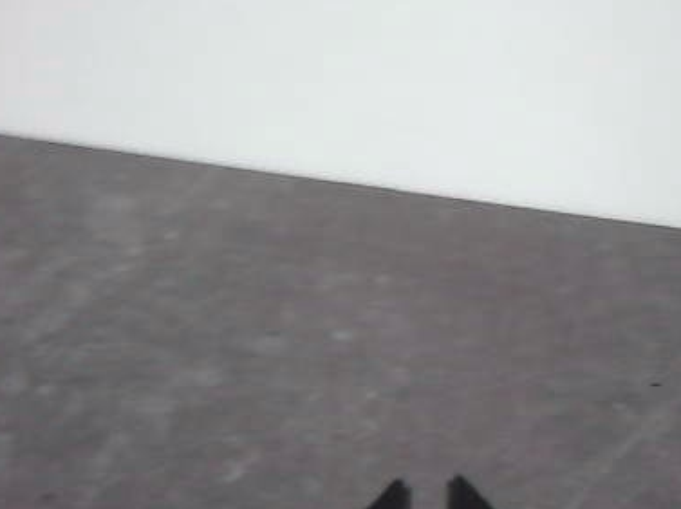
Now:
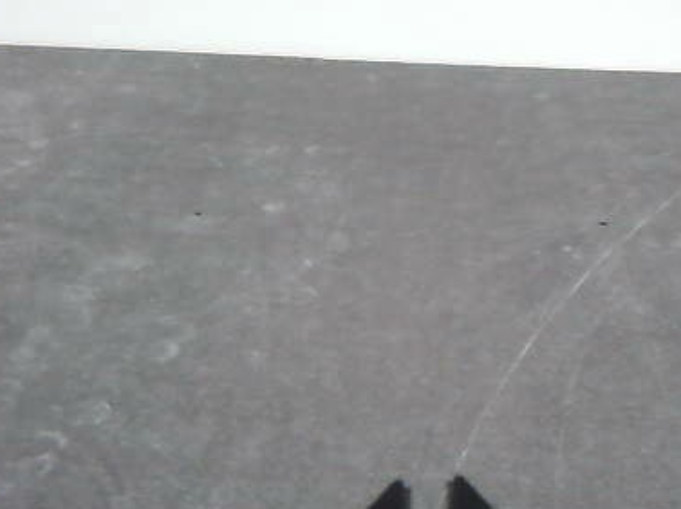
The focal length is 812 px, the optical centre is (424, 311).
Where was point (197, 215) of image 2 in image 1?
[271, 336]
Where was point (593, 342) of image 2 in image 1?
out of view
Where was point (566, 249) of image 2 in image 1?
[618, 408]
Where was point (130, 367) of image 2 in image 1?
[197, 485]
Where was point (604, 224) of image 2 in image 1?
[656, 385]
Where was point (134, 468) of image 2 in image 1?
out of view
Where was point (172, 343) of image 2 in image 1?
[237, 465]
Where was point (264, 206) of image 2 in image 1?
[335, 333]
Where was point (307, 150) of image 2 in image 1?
[378, 280]
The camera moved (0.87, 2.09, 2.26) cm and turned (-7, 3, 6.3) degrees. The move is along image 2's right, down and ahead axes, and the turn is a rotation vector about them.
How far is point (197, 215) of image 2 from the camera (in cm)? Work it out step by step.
In image 1: (271, 336)
Lens distortion: small
With the camera's turn undone = (271, 336) rotated by (7, -3, -6.3) degrees = (224, 256)
Shift in y = 256 - 215 = 41 px
Pixels from centre = 256 - 311 = -55 px
Depth = (focal length · move down - pixels from centre · move ahead) / shift = (812 · 2.09 - (-55) · 2.26) / 41 = (1697.08 - (-124.3)) / 41 = 1821.38 / 41 = 44.4 cm
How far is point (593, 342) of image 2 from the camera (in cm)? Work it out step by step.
In image 1: out of view, so can't triangulate
Depth by eye ≈ 36.6 cm
